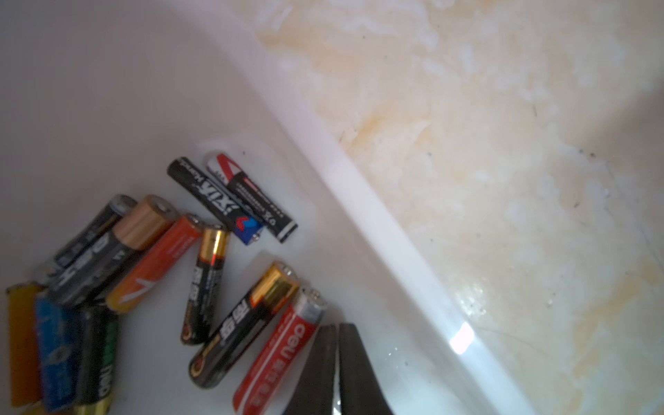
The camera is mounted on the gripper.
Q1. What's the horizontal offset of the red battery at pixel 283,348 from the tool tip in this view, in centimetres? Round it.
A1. Left: 2 centimetres

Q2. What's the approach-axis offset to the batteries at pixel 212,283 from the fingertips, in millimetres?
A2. 6 millimetres

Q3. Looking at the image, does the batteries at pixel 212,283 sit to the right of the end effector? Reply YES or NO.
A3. NO

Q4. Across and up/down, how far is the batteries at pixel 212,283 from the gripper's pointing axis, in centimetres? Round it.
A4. Left: 5 centimetres; up: 2 centimetres

